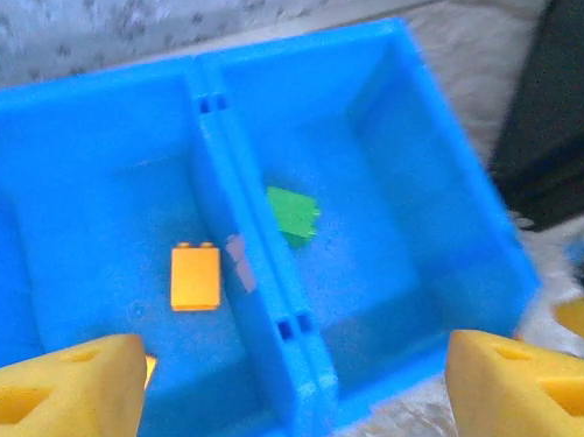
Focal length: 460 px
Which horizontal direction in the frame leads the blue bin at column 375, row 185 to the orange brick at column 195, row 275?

left

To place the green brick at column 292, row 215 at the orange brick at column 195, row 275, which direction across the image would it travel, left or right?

left

